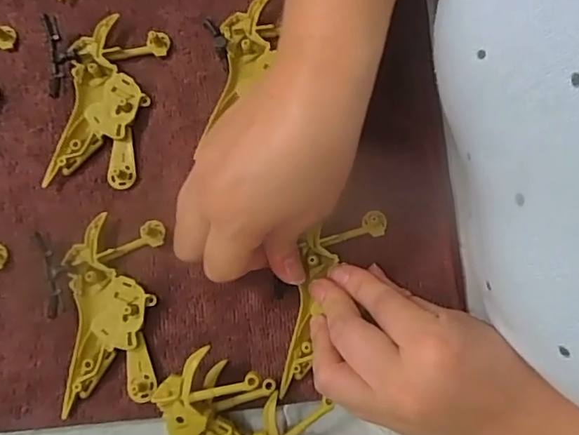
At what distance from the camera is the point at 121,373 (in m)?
0.304

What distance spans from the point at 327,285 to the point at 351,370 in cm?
5.2

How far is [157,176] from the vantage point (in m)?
0.326

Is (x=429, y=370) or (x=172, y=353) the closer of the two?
(x=429, y=370)

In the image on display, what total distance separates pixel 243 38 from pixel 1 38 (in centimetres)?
14.8

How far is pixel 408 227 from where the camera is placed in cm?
31.4

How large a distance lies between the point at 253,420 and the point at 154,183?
0.147 meters

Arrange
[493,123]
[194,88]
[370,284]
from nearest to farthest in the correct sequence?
1. [493,123]
2. [370,284]
3. [194,88]

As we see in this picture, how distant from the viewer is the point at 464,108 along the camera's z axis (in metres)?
0.242

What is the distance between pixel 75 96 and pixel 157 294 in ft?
0.421

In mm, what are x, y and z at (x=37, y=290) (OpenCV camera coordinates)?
(-141, 42, 317)

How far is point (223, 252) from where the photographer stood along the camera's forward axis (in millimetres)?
259

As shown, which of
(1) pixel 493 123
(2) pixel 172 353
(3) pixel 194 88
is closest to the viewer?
(1) pixel 493 123

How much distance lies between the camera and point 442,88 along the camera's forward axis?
0.849 ft

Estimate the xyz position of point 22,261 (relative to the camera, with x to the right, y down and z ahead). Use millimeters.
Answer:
(-152, 26, 323)

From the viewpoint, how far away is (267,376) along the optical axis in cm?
29.3

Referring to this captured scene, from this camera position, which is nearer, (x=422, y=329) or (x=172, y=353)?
(x=422, y=329)

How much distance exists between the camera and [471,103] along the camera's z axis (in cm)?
23.6

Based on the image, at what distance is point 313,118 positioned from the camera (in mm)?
238

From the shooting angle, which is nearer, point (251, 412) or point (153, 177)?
point (251, 412)

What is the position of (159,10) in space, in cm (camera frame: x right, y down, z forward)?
(-8.0, -12.9, 34.8)

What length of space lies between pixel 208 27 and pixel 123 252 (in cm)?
14.7

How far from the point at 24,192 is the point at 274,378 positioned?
7.19 inches
